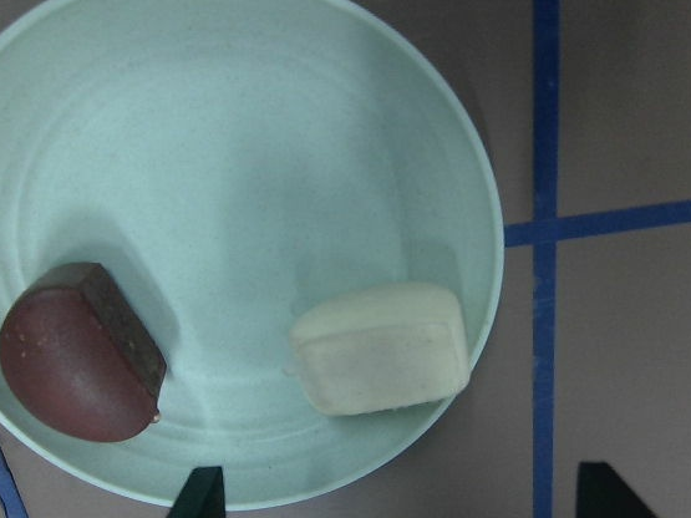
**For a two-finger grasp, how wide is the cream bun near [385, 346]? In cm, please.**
approximately 6.1 centimeters

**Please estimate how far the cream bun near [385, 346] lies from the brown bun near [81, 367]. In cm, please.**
approximately 10.2 centimeters

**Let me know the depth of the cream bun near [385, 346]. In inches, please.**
approximately 7.8 inches

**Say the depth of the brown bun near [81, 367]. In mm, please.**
approximately 192 millimeters

